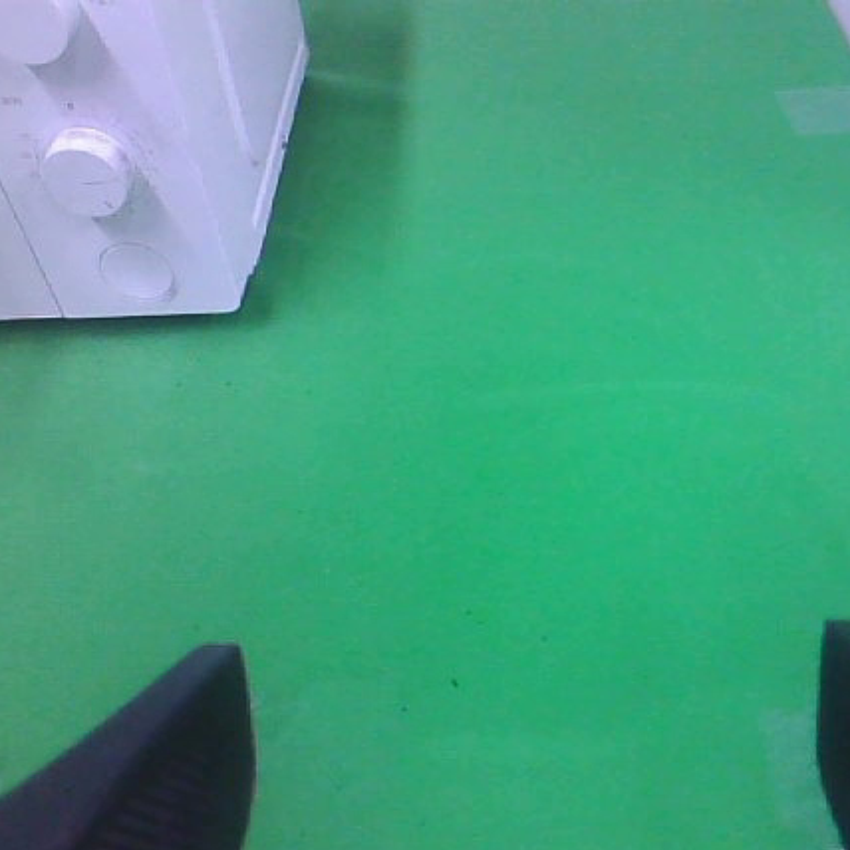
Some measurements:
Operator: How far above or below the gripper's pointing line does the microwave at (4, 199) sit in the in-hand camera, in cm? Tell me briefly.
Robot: Go 1.0 cm up.
